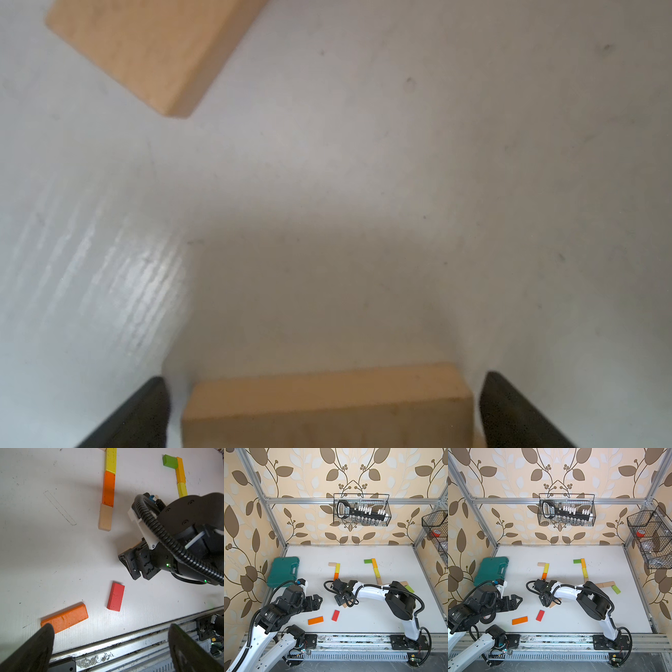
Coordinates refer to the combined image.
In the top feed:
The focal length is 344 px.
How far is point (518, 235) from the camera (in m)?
0.10
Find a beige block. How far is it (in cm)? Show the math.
Pixel: (325, 436)
Opposite edges: (184, 447), (473, 420)
Size in pixels = √((473 − 184)² + (447 − 420)²) = 290 px
Real size ≈ 7.2 cm
Distance from the camera = focal length × real size ÷ size in pixels = 344 × 7.2 ÷ 290 = 8.5 cm
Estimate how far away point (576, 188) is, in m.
0.10
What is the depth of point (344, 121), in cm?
9.0
